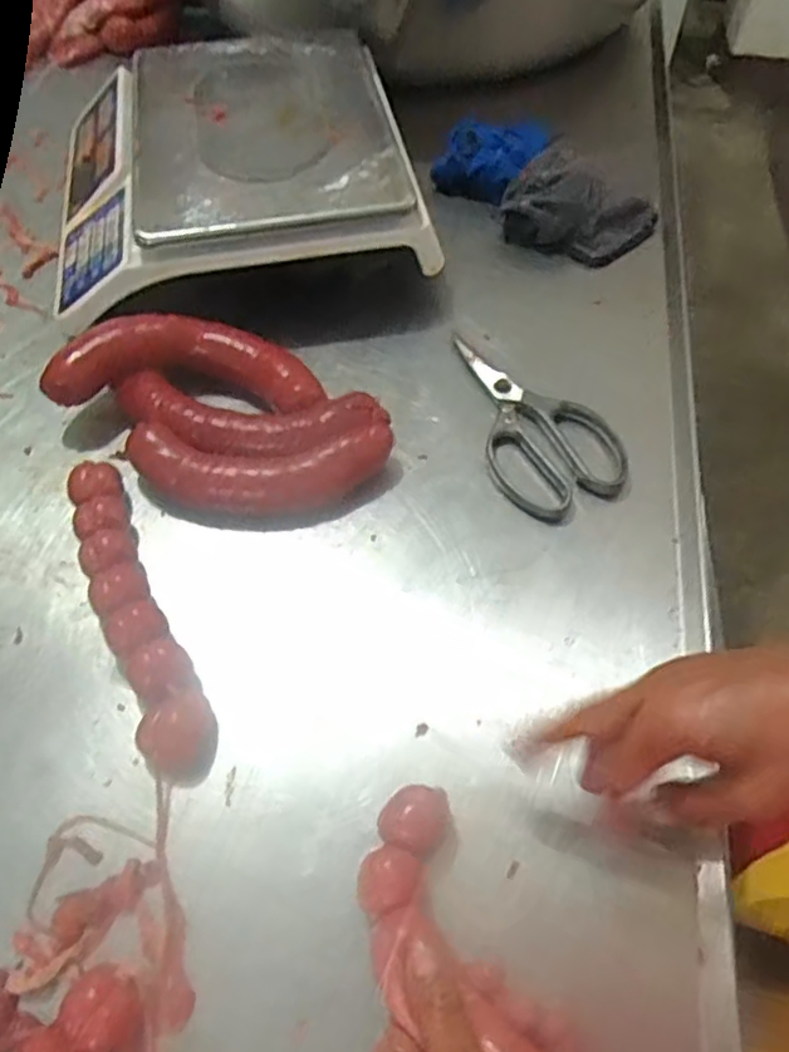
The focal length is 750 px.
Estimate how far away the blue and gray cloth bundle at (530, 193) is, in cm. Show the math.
Opposite edges: (452, 129), (627, 253)
Actual size ≈ 21.0 cm
Apparent size = √((627 - 452)² + (253 - 129)²) = 214 px
Depth = focal length · actual size / apparent size = 750 · 21.0 / 214 = 73.6 cm
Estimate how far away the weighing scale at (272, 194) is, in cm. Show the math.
Opposite edges: (53, 306), (442, 248)
Actual size ≈ 37.6 cm
Apparent size = √((442 - 53)² + (306 - 248)²) = 393 px
Depth = focal length · actual size / apparent size = 750 · 37.6 / 393 = 71.8 cm
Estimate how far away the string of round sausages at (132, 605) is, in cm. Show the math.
Opposite edges: (74, 468), (194, 780)
Actual size ≈ 22.1 cm
Apparent size = √((194 - 74)² + (780 - 468)²) = 334 px
Depth = focal length · actual size / apparent size = 750 · 22.1 / 334 = 49.6 cm
